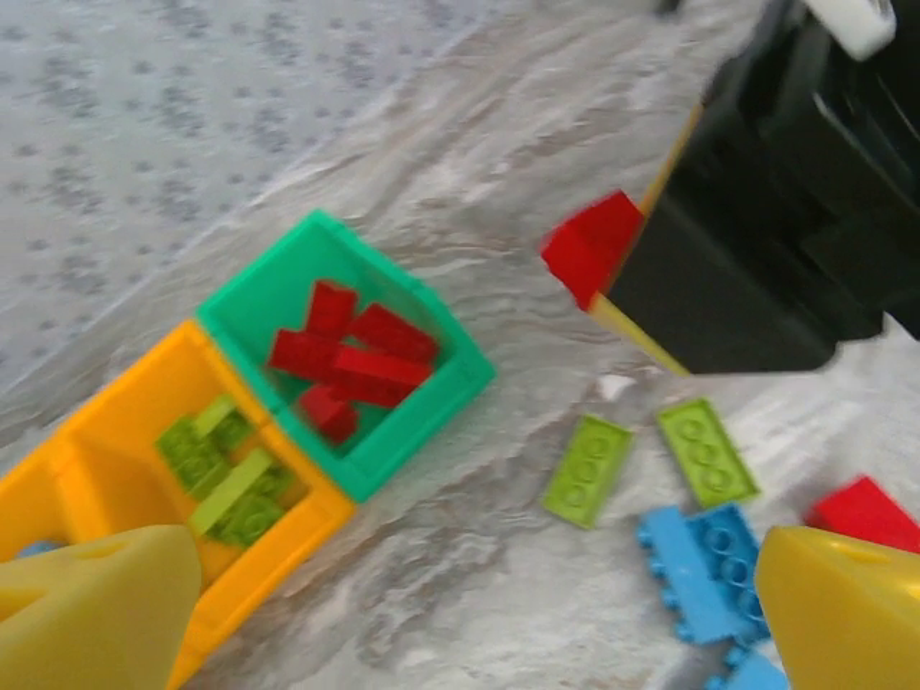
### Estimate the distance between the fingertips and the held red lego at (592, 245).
About 0.118 meters straight-line.

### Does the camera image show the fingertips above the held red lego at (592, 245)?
No.

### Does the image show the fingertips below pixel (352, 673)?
No.

